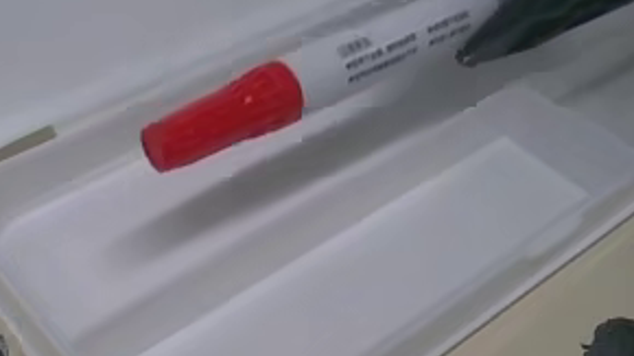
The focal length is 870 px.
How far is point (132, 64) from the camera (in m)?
0.209
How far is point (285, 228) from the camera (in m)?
0.198
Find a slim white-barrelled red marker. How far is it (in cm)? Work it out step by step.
Location: (342, 64)
Edge pixels: (340, 33), (365, 89)
Size in pixels = √((365 - 340)² + (89 - 33)²) = 61 px
True size ≈ 1.3 cm
Distance from the camera = focal length · true size / size in pixels = 870 · 1.3 / 61 = 18.5 cm
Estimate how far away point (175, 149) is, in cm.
17.2
